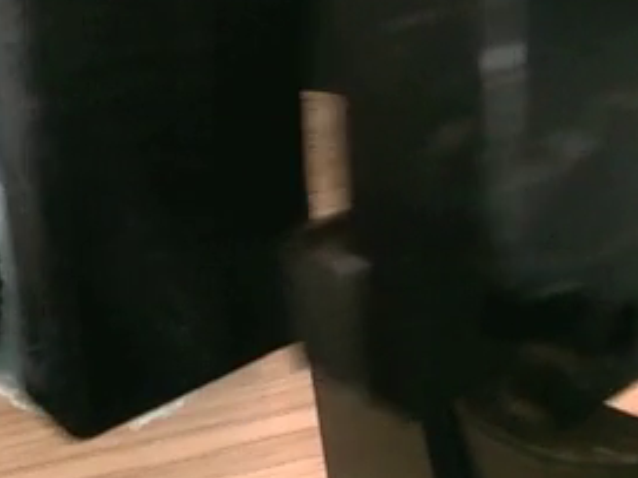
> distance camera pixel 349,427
4.8 in
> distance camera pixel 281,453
7.0 in
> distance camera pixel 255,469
7.0 in
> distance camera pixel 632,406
7.5 in
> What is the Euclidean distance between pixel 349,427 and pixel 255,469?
2.5 in
